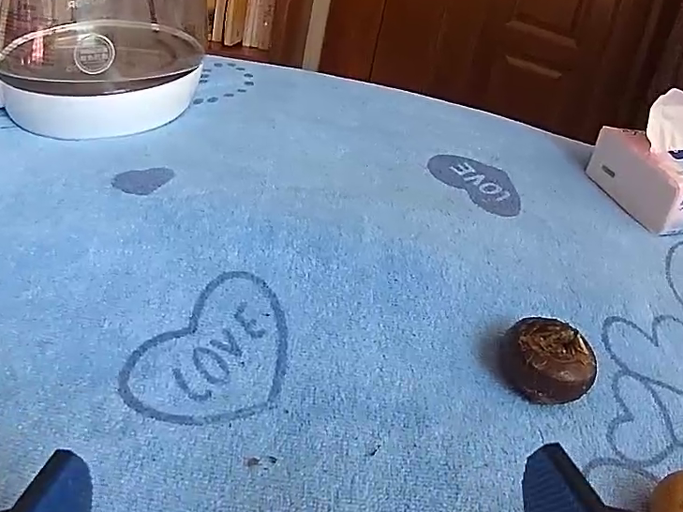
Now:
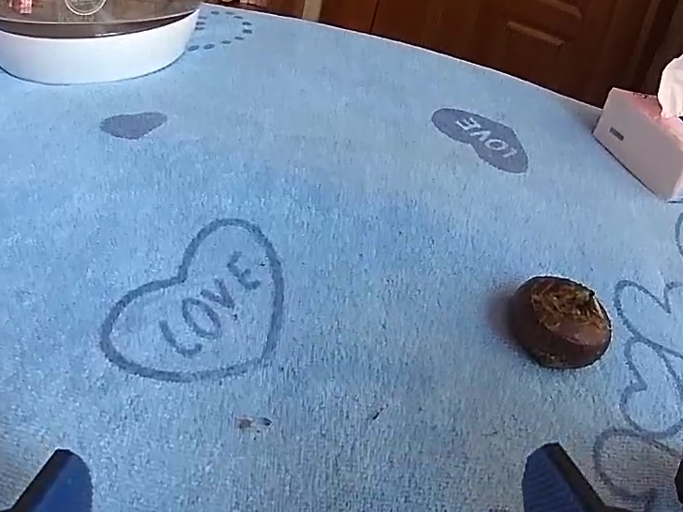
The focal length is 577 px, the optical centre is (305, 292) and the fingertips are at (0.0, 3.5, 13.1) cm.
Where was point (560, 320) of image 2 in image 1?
[546, 359]
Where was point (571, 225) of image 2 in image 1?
[561, 264]
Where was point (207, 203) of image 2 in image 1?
[214, 257]
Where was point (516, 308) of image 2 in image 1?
[506, 349]
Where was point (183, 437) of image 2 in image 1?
[196, 474]
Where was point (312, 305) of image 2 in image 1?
[313, 350]
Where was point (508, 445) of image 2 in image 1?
[498, 476]
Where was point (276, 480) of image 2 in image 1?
out of view
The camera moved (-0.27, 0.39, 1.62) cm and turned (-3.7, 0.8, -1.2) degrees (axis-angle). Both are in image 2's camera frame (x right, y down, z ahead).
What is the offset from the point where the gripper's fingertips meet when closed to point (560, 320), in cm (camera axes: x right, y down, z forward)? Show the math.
In image 1: (546, 359)
Lens distortion: noticeable, but triangulation still works here
Without the rotation = (546, 359) rotated by (3.7, -0.8, 1.2) degrees = (534, 326)
Disparity in x = 534 - 560 = -26 px
Pixels from centre = 534 - 305 = 229 px
Depth = (focal length * move right - pixels from centre * move ahead) / disparity = (577 * (-0.27) - 229 * 1.62) / (-26) = (-155.79 - 370.98) / (-26) = -526.77 / (-26) = 20.3 cm
Right of the camera: about 9.6 cm
Down from the camera: about 1.1 cm
Offset = (right, down, depth) - fingertips = (9.6, 1.1, 20.3) - (0.0, 3.5, 13.1) = (9.6, -2.4, 7.2) cm
Would closing now pinch that exact spot? no
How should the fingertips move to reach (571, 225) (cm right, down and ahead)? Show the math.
In image 1: (561, 264)
Lens distortion: too large to triangulate
Depth: about 28.8 cm
Right of the camera: about 14.4 cm
Down from the camera: about -3.6 cm
Offset = (right, down, depth) - fingertips = (14.4, -3.6, 28.8) - (0.0, 3.5, 13.1) = (14.4, -7.1, 15.7) cm
Would closing now pinch that exact spot? no
